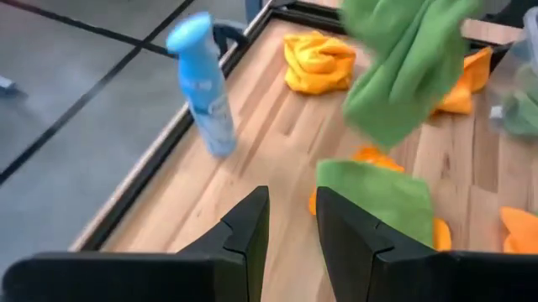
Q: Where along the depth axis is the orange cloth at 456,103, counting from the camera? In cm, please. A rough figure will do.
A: 52 cm.
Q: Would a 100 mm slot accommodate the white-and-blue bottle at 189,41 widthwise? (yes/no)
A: Yes.
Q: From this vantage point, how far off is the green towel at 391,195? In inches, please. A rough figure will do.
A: 15 in.
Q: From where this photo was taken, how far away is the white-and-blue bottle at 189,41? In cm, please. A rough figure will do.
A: 30 cm.
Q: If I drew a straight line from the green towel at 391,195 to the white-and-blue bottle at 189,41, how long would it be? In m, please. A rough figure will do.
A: 0.33 m.
